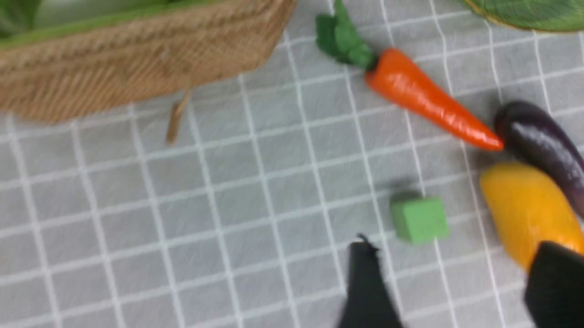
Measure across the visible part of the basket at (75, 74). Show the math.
Actual span ≈ 19.9 cm
Edge pixels: (11, 111), (272, 51)
Span in the image = √((272 - 11)² + (111 - 51)²) = 268 px
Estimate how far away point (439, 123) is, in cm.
36.4
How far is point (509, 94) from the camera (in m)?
0.392
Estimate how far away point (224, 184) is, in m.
0.362
